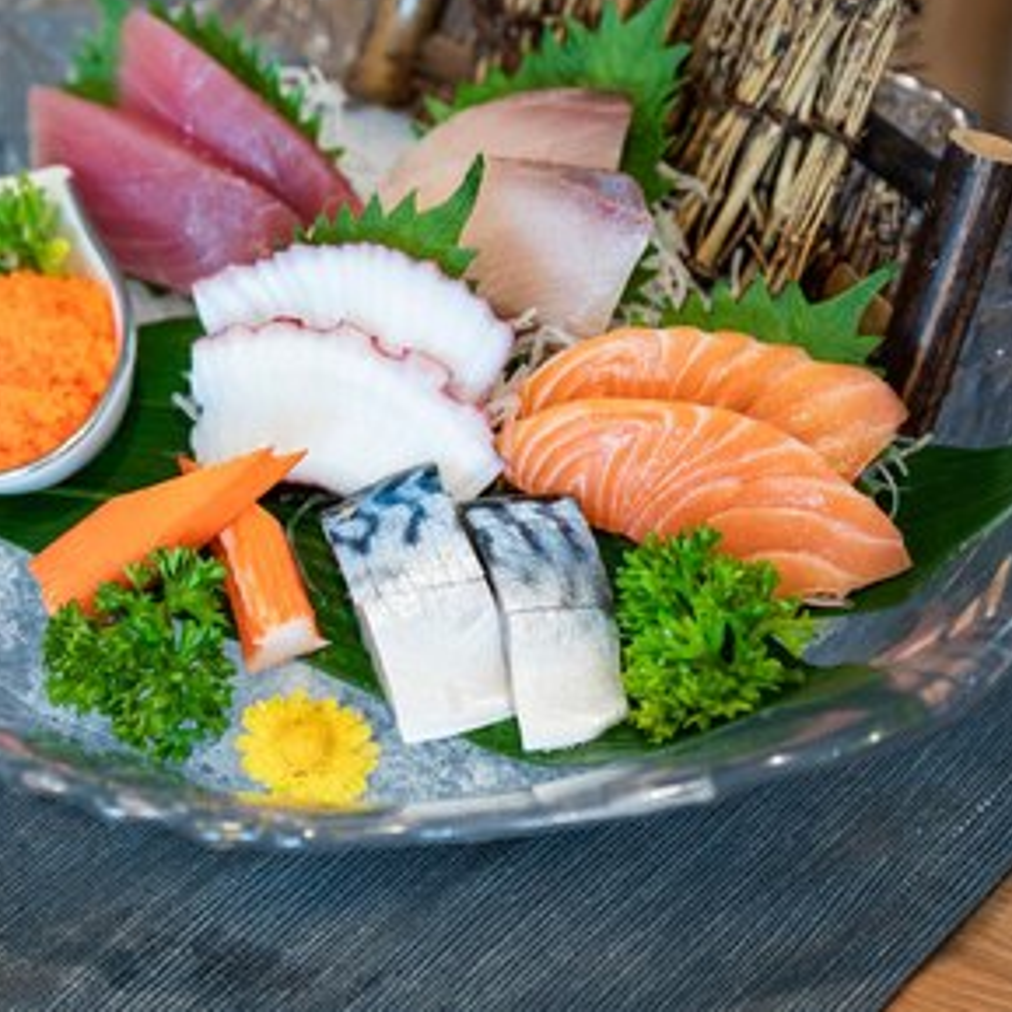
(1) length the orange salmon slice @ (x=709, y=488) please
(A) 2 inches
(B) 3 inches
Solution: B
